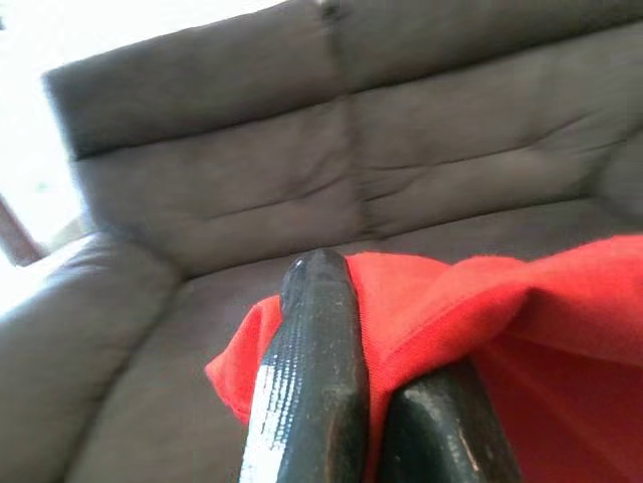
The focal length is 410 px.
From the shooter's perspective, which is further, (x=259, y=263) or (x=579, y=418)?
(x=259, y=263)

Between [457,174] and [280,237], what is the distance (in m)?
0.41

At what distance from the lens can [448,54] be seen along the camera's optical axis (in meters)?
0.84

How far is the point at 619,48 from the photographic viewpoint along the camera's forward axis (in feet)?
2.73

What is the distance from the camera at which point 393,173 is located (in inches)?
34.86

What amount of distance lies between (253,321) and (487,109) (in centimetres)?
87.9

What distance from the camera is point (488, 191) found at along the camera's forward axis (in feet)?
2.83

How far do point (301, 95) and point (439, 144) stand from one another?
313 millimetres

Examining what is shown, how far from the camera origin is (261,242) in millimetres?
912

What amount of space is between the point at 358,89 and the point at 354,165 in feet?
0.54

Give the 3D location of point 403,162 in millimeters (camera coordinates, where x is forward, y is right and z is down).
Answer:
(878, 168, -163)

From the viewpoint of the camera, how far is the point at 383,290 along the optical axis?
0.07m

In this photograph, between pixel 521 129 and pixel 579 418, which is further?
pixel 521 129

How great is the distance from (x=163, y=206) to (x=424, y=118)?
1.984 feet

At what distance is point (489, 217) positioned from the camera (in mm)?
853

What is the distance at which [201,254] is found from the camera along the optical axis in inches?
36.56

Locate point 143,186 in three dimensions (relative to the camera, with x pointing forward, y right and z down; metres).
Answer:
(0.921, -0.411, -0.117)

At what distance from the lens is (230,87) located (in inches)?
33.94

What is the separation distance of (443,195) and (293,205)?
324mm

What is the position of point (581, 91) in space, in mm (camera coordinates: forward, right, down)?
(838, 527, -303)
